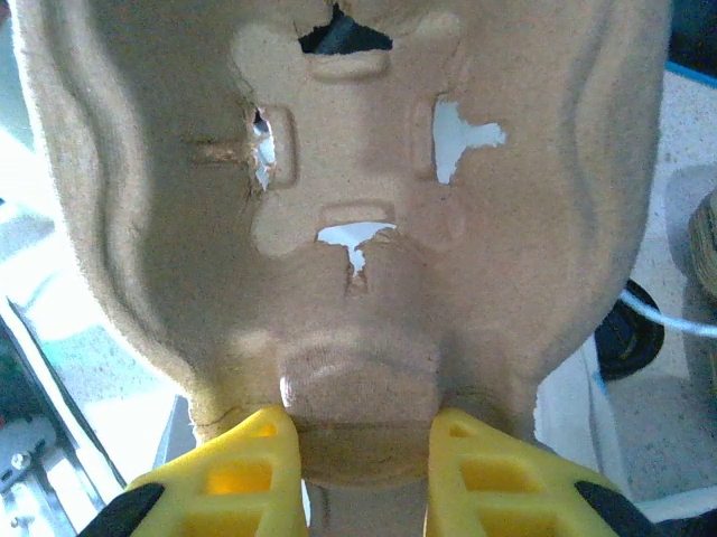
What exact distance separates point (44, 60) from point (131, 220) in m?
0.028

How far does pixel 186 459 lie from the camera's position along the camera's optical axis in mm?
70

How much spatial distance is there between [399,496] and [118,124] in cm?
9.3

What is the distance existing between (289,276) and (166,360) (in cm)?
3.3

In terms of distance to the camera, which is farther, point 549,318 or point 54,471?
point 54,471

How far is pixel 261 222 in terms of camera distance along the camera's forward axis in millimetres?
112

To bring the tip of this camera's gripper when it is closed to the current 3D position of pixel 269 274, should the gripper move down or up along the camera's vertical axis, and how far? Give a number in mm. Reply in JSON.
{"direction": "up", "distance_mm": 34}

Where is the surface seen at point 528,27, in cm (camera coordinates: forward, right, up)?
(8.2, 3.2, 4.6)

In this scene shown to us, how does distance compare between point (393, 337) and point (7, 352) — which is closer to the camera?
point (393, 337)

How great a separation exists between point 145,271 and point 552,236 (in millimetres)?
80

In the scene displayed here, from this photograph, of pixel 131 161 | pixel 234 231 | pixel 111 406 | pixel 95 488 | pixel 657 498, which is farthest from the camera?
pixel 111 406

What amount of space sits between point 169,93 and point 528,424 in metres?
0.100

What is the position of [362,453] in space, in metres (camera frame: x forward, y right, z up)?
(0.092, 0.000, -0.038)

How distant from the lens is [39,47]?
6.8cm

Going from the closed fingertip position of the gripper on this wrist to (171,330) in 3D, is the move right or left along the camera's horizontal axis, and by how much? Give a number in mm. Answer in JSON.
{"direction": "left", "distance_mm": 39}

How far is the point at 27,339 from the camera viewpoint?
460 mm

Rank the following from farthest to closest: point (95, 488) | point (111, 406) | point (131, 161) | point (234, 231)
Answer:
point (111, 406) > point (95, 488) > point (234, 231) > point (131, 161)

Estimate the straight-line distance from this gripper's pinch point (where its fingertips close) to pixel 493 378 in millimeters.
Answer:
30

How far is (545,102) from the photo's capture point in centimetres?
8.2

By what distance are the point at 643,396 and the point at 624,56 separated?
0.362 meters

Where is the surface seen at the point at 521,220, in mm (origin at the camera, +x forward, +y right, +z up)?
(92, 34, 11)

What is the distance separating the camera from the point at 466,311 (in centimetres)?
9.7

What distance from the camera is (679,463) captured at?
0.329 metres

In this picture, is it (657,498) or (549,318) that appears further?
(657,498)

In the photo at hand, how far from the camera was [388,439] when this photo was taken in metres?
0.090

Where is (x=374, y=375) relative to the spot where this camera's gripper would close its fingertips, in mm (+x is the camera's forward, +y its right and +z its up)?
(-6, 1, 14)

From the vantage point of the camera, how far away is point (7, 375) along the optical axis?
1.425ft
